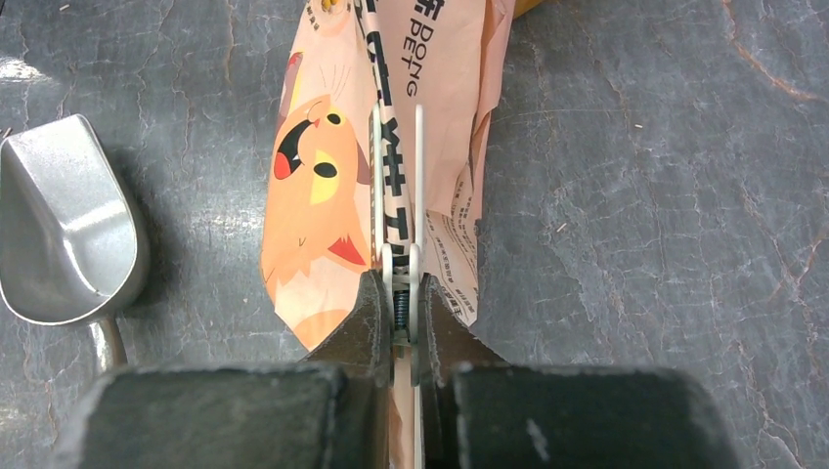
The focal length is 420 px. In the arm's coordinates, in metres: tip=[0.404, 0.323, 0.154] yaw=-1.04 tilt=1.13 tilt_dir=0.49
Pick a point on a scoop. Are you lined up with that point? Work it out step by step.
Scoop: at (73, 236)
Spot straight below the gripper: (393, 310)
Error right in the picture ~ -0.219 m
Error up in the picture ~ 0.051 m
Picture right, in the arm's axes = (cos(yaw), sin(yaw)) = (cos(-1.04), sin(-1.04)) = (0.506, -0.862)
Picture up, in the arm's axes = (-sin(yaw), cos(yaw)) = (0.862, 0.506)
Move = error right * picture right + error up * picture up = -0.219 * (0.506, -0.862) + 0.051 * (0.862, 0.506) = (-0.067, 0.215) m
Target = tip + move = (0.404, 0.323) + (-0.067, 0.215) = (0.337, 0.538) m
Distance to move = sqrt((-0.067)**2 + 0.215**2) = 0.225 m
Lined up (within 0.02 m)? 0.225 >= 0.02, so no
